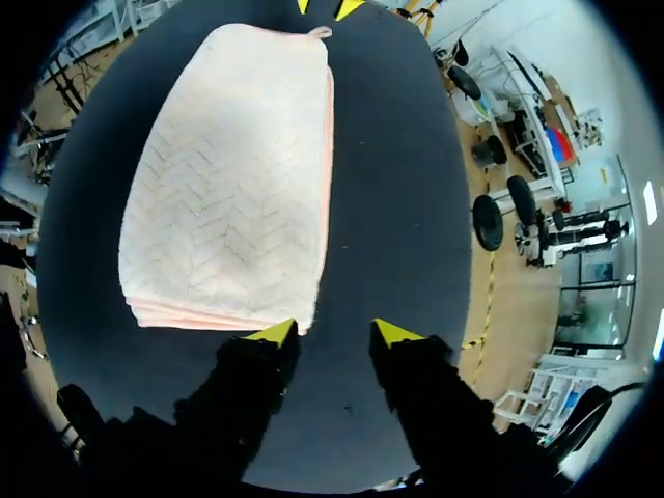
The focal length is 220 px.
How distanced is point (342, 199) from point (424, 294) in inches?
6.02

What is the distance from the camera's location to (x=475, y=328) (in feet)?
4.16

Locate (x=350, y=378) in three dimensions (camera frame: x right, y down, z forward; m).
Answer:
(0.014, 0.146, 0.212)

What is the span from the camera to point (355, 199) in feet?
0.76

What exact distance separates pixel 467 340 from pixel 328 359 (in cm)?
147.7

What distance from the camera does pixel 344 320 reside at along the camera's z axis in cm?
21.6

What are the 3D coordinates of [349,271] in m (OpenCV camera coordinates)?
(0.012, 0.024, 0.222)

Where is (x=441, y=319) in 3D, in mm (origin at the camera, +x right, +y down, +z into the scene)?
(142, 98, 263)

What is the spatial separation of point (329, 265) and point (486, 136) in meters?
2.14

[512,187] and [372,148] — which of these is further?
[512,187]

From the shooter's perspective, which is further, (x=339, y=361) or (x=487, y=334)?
(x=487, y=334)

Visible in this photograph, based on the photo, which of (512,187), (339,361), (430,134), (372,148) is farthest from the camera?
(512,187)

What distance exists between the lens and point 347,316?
0.712ft

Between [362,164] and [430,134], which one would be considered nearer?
[362,164]

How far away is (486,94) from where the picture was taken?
1.34 metres

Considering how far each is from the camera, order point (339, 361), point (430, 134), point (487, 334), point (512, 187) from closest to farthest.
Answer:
point (339, 361) < point (430, 134) < point (512, 187) < point (487, 334)

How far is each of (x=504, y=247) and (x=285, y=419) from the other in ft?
6.56

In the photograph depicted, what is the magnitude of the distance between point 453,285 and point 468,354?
1.43 m

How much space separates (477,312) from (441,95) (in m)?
1.47

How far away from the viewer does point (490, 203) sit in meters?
0.92

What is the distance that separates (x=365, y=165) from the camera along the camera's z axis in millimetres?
240

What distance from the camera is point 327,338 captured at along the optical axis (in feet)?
0.68

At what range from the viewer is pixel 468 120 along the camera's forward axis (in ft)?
4.46
